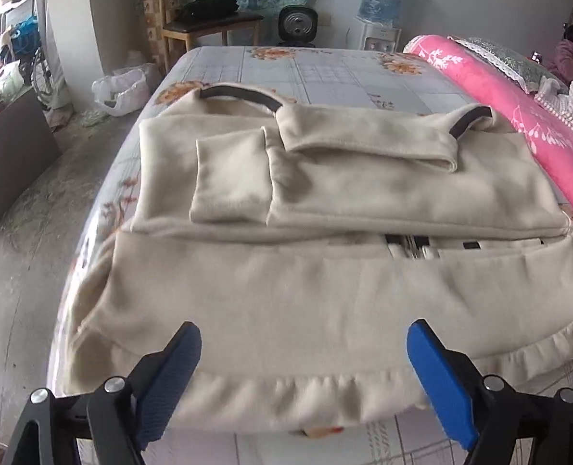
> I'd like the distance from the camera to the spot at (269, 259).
20.4 centimetres
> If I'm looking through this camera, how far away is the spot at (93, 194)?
94.2 centimetres
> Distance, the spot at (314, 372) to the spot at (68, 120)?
191.3 centimetres
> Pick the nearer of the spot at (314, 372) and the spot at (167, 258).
The spot at (314, 372)
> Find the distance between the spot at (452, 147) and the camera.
28.9 centimetres
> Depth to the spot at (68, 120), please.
131.3 centimetres
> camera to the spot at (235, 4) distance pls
115.3 centimetres
